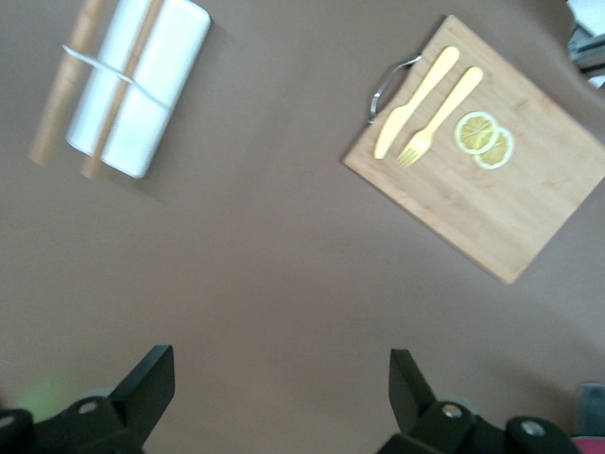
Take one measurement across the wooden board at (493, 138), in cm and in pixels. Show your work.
Actual size ≈ 24.1 cm
Edge pixels: (429, 225), (534, 85)
Size in pixels = sqrt((534 - 429)^2 + (225 - 85)^2) = 175 px
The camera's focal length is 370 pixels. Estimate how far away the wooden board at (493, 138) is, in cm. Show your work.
Depth = focal length * actual size / size in pixels = 370 * 24.1 / 175 = 51.0 cm
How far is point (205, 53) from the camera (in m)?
0.49
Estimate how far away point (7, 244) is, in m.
0.53
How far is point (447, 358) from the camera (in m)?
0.61
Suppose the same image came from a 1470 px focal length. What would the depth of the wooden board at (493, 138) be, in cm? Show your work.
Depth = focal length * actual size / size in pixels = 1470 * 24.1 / 175 = 202.4 cm
